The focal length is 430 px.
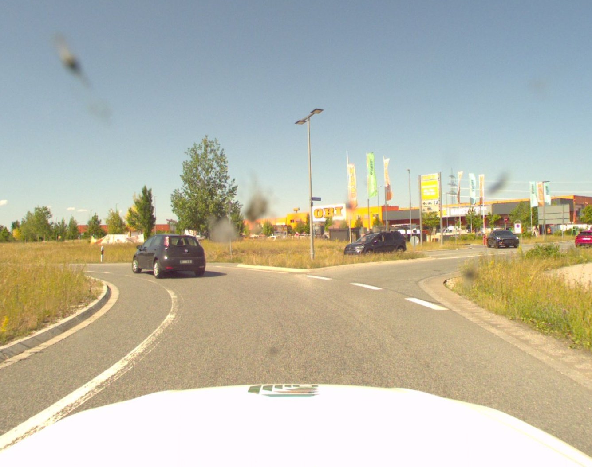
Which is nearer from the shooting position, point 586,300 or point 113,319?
point 113,319

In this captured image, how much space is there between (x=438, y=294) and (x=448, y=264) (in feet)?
38.3

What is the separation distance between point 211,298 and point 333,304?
2682 mm

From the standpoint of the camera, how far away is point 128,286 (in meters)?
11.7

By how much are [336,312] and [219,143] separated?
3661 centimetres

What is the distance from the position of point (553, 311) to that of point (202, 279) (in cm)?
960

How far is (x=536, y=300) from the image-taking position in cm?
723

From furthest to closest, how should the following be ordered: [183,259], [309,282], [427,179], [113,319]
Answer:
1. [427,179]
2. [183,259]
3. [309,282]
4. [113,319]

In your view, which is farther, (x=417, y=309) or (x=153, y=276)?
(x=153, y=276)

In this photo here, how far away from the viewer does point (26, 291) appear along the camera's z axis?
8.93 metres

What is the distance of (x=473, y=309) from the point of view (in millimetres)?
8152

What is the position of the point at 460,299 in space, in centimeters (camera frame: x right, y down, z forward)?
(344, 136, 924)

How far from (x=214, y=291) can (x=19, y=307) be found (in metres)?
4.53

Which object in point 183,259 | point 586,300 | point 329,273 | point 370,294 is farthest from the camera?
point 329,273

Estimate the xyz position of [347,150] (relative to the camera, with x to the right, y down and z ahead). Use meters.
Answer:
(4.93, -8.08, 42.04)

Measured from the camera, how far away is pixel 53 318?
686cm

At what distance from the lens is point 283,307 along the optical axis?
8.40 metres

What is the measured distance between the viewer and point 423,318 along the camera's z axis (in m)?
7.24

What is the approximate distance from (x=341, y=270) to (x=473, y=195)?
2010 inches

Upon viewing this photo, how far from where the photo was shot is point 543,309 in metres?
6.80

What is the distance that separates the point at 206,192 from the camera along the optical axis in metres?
40.2

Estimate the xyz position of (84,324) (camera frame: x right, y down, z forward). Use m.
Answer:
(-3.42, 1.44, 6.83)

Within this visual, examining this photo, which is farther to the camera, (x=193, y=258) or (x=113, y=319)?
(x=193, y=258)
